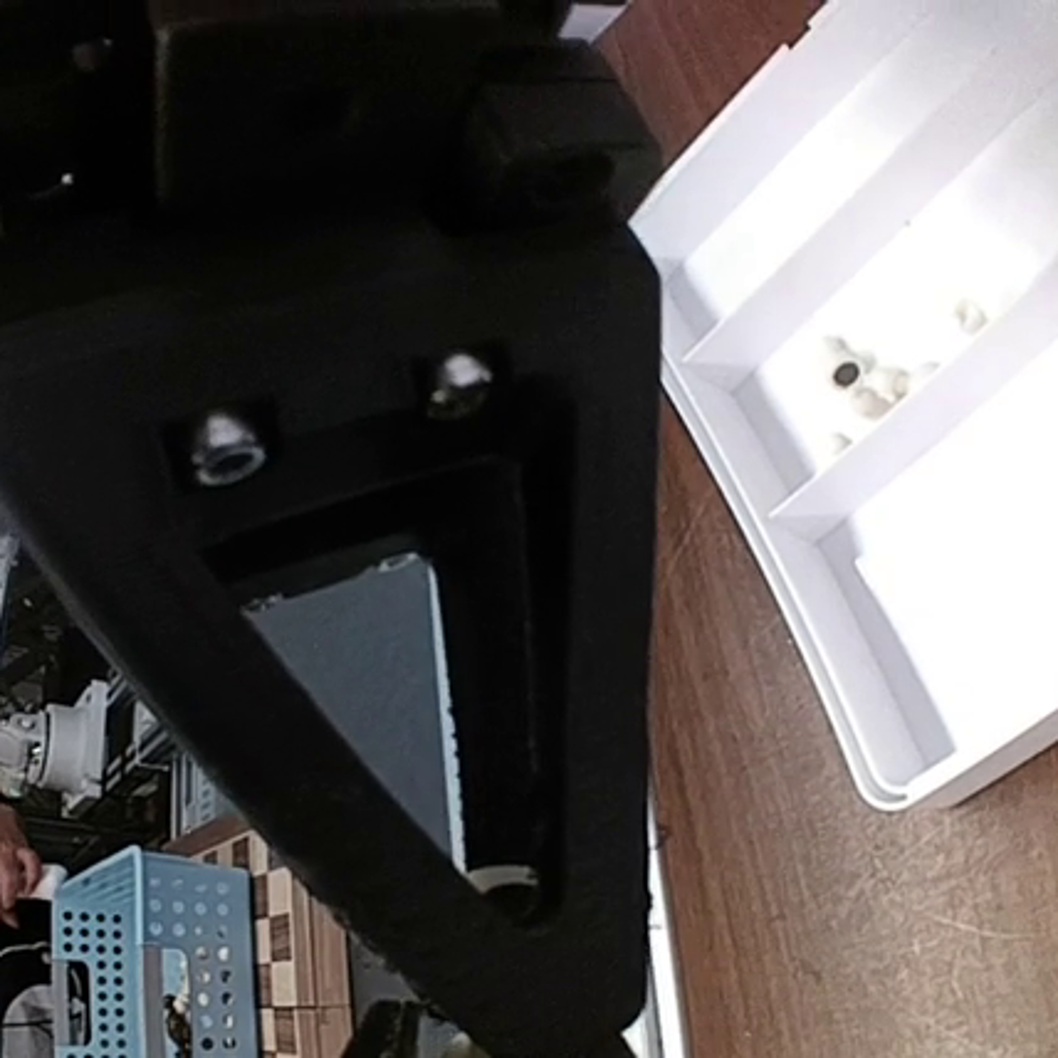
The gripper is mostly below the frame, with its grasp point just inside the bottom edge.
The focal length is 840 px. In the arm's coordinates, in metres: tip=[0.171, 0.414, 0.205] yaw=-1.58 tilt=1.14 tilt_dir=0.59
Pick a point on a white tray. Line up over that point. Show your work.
White tray: pixel (1034, 532)
Spot straight below the gripper: (990, 935)
Gap right in the image ≈ 0.041 m
Gap up in the image ≈ 0.113 m
Image right, in the arm's axes = (cos(yaw), sin(yaw)) = (cos(-1.58), sin(-1.58)) = (-0.009, -1.000)
Image up, in the arm's axes = (-sin(yaw), cos(yaw)) = (1.000, -0.009)
Move = gap right × image right + gap up × image up = 0.041 × (-0.009, -1.000) + 0.113 × (1.000, -0.009) = (0.113, -0.042) m
Goal = tip + move = (0.171, 0.414) + (0.113, -0.042) = (0.284, 0.372) m
Distance to move = √(0.113² + (-0.042)²) = 0.121 m
Lined up before moving (within 0.02 m)? 0.121 ≥ 0.02, so no
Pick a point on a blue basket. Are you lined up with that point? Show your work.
Blue basket: pixel (139, 913)
Spot straight below the gripper: (990, 935)
Gap right in the image ≈ -0.434 m
Gap up in the image ≈ 0.025 m
Image right, in the arm's axes = (cos(yaw), sin(yaw)) = (cos(-1.58), sin(-1.58)) = (-0.009, -1.000)
Image up, in the arm's axes = (-sin(yaw), cos(yaw)) = (1.000, -0.009)
Move = gap right × image right + gap up × image up = -0.434 × (-0.009, -1.000) + 0.025 × (1.000, -0.009) = (0.029, 0.434) m
Goal = tip + move = (0.171, 0.414) + (0.029, 0.434) = (0.200, 0.848) m
Distance to move = √(0.029² + 0.434²) = 0.435 m
Lined up (within 0.02 m)? 0.435 ≥ 0.02, so no
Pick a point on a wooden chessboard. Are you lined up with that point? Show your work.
Wooden chessboard: pixel (302, 950)
Spot straight below the gripper: (990, 935)
Gap right in the image ≈ -0.369 m
Gap up in the image ≈ 0.010 m
Image right, in the arm's axes = (cos(yaw), sin(yaw)) = (cos(-1.58), sin(-1.58)) = (-0.009, -1.000)
Image up, in the arm's axes = (-sin(yaw), cos(yaw)) = (1.000, -0.009)
Move = gap right × image right + gap up × image up = -0.369 × (-0.009, -1.000) + 0.010 × (1.000, -0.009) = (0.013, 0.369) m
Goal = tip + move = (0.171, 0.414) + (0.013, 0.369) = (0.184, 0.783) m
Distance to move = √(0.013² + 0.369²) = 0.369 m
Lined up (within 0.02 m)? 0.369 ≥ 0.02, so no
